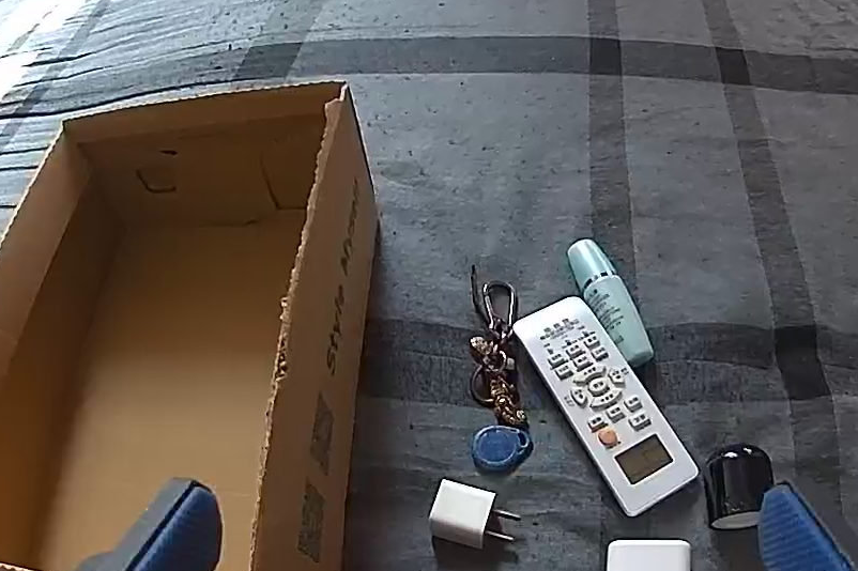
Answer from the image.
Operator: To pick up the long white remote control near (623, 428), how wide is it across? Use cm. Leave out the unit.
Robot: 4.6
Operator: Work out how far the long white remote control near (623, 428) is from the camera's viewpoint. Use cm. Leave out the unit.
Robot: 34.9
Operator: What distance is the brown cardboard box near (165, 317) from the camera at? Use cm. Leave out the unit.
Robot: 40.7
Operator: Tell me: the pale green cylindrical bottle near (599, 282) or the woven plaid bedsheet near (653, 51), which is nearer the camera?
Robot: pale green cylindrical bottle
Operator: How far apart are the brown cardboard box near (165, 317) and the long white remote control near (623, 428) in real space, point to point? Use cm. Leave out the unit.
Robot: 30.3
